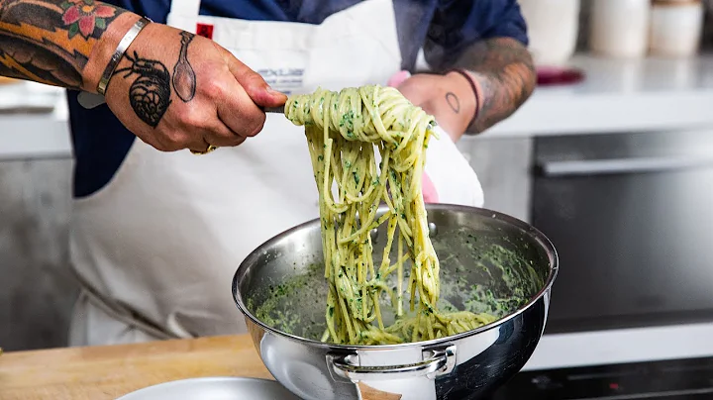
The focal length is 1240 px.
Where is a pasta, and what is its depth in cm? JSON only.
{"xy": [356, 214], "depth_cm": 107.7}
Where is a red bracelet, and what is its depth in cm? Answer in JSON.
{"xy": [474, 90], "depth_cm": 132.5}
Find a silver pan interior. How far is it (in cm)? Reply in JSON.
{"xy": [459, 247], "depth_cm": 109.7}
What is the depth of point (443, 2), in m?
1.384
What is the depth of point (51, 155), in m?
1.670
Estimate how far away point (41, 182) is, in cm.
171.5
